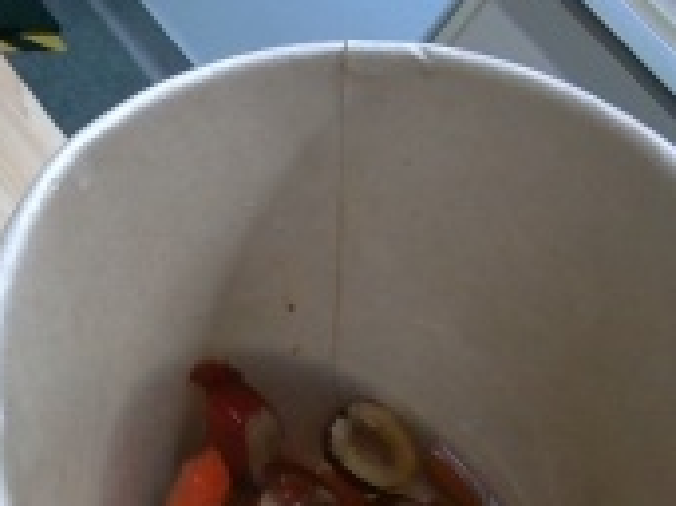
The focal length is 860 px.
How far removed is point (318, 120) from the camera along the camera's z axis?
0.338 feet

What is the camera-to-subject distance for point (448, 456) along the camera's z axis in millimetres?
136

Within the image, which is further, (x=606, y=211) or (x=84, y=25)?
(x=84, y=25)

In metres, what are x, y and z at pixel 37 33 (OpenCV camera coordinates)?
(-0.576, -0.418, 1.642)

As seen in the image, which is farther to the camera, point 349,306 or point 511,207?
point 349,306

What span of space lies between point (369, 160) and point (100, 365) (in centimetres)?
4.2

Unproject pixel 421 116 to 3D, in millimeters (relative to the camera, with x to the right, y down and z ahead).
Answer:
(10, -16, 103)

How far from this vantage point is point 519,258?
111 mm

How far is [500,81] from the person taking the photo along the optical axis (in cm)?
9.7

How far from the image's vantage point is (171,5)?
1.78m

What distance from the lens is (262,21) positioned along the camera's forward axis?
1671 millimetres

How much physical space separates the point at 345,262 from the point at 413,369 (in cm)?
2.3

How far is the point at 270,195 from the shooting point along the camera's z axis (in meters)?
0.11

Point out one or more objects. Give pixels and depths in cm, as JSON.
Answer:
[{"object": "cup", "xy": [547, 306], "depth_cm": 11.0}]

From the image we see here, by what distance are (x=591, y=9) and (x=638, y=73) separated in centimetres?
12.1

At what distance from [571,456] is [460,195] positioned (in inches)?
1.45

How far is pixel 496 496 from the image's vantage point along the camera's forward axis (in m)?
0.13

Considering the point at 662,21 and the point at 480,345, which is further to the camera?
the point at 662,21
